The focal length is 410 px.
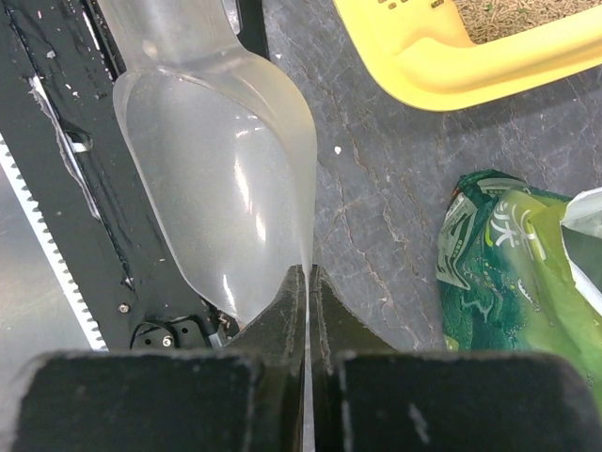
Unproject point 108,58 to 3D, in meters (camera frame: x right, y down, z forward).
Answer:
(-0.170, -0.148, 0.362)

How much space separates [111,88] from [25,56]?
2.96 inches

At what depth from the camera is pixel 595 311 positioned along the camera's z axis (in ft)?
0.65

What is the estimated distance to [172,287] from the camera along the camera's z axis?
410 mm

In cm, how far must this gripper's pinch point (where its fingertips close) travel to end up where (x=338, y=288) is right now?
26.9

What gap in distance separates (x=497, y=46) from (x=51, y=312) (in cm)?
45.9

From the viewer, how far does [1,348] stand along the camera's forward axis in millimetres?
424

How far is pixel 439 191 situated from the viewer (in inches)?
15.31

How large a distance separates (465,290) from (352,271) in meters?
0.12

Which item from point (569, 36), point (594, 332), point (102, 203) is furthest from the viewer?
point (102, 203)

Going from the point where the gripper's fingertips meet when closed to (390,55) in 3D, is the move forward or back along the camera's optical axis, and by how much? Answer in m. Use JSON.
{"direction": "forward", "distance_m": 0.125}

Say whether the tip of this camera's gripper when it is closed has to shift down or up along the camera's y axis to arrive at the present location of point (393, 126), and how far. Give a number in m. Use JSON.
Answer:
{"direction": "up", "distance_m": 0.110}

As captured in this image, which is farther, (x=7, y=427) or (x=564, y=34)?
(x=564, y=34)

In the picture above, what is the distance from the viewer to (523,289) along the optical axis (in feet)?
0.84

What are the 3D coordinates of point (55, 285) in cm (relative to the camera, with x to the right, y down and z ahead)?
(-24.4, 6.0, 40.9)

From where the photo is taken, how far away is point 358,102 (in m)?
0.37

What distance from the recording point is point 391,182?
38.6cm

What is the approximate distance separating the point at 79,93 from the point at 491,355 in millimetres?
418

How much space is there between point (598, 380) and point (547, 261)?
72 mm

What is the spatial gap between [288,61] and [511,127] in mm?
216

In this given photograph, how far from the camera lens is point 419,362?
3.3 centimetres

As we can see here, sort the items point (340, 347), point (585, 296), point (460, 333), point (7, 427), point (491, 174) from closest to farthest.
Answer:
point (7, 427), point (340, 347), point (585, 296), point (460, 333), point (491, 174)

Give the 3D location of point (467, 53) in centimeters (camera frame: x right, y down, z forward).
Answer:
(10.9, -11.3, 26.2)

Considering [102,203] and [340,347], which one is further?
[102,203]

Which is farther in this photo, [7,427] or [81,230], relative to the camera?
[81,230]

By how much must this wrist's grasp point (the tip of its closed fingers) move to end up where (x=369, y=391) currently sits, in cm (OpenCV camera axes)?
(0.3, -0.5, -11.8)

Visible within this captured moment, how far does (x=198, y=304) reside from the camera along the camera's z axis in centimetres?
41.4
